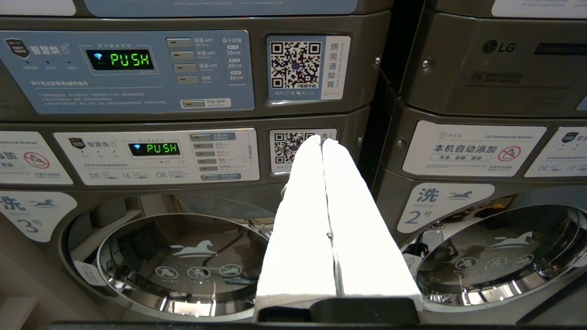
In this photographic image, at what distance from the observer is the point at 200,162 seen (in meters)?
0.46

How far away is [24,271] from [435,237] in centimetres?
93.8

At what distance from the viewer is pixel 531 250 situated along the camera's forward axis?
72.3 cm

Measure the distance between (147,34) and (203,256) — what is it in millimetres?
492

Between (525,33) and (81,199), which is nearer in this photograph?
(525,33)

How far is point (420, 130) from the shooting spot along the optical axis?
1.517 ft

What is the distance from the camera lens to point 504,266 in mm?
755

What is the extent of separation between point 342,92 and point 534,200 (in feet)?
1.56

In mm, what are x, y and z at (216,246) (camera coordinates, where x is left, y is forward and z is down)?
(170, 657, 173)

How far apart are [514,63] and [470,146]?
13.7 centimetres

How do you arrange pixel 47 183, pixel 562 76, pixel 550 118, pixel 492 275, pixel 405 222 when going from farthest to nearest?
pixel 492 275 > pixel 405 222 > pixel 47 183 > pixel 550 118 > pixel 562 76

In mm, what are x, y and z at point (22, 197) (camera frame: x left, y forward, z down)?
(475, 519, 53)

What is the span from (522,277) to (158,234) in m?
0.94

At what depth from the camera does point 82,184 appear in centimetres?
48.5

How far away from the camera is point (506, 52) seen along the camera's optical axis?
0.37 metres

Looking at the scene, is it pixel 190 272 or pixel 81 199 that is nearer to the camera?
pixel 81 199

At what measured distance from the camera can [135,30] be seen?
0.33 metres

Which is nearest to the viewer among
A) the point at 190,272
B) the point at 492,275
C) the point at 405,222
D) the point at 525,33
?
the point at 525,33

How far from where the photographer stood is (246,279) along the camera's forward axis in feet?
2.44

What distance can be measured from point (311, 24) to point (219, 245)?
493 mm

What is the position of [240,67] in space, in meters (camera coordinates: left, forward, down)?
(0.065, 0.362, -0.121)

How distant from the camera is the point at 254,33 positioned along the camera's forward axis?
1.111 feet
